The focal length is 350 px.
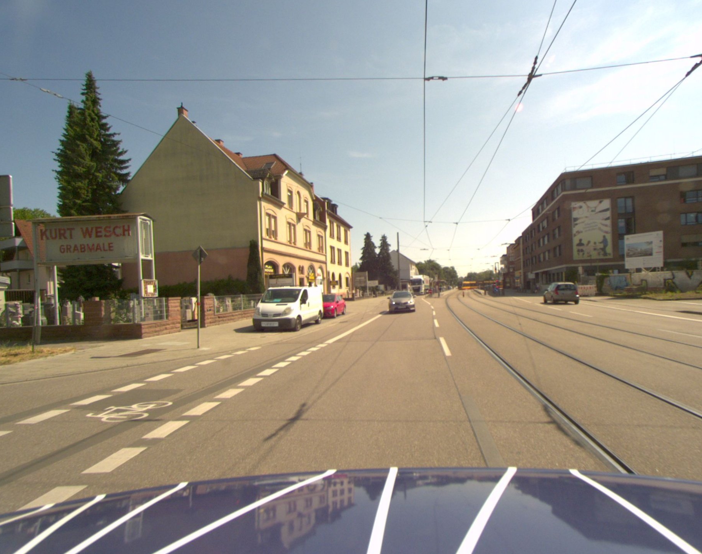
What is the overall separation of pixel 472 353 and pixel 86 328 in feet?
41.5

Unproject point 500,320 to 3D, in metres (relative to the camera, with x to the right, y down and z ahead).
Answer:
(6.74, 1.96, 14.84)

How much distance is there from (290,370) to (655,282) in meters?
34.5

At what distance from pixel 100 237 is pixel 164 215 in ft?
57.3

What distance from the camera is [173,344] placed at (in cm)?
1267

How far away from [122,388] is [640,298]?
31.0m

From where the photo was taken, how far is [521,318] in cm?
1514

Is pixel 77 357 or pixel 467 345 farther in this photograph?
pixel 77 357

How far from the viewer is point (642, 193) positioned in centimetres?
4365

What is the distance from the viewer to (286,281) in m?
28.4

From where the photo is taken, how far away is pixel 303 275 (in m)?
36.3

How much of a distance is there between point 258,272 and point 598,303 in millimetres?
24610

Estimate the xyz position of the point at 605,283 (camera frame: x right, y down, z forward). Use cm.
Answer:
(2535, 68, 3188)

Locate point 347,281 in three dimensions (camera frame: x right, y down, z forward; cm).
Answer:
(-25, 84, 5367)

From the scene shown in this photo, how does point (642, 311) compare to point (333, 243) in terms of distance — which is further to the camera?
point (333, 243)

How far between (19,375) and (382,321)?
43.7 feet

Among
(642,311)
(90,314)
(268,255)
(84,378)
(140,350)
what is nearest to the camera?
(84,378)

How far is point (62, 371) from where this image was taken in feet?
29.4

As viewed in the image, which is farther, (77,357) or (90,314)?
(90,314)

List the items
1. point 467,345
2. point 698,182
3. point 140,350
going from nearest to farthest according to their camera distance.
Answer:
1. point 467,345
2. point 140,350
3. point 698,182

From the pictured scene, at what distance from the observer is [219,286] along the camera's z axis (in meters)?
28.0

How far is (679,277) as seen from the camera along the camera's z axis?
25.9m

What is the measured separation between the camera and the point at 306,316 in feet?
53.0
